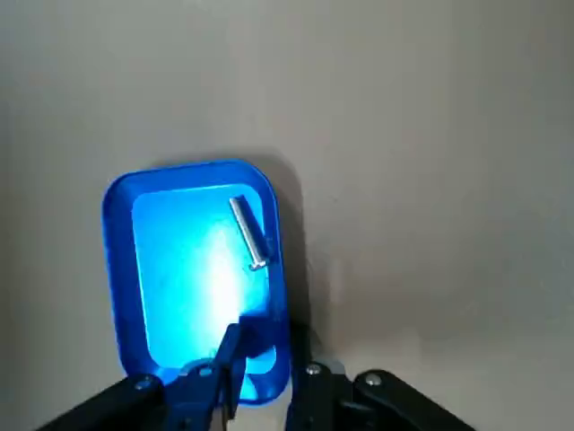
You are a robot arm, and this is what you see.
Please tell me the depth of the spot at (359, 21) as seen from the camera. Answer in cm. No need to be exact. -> 14
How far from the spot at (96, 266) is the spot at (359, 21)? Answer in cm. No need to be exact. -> 17
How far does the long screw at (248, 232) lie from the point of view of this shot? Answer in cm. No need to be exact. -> 15
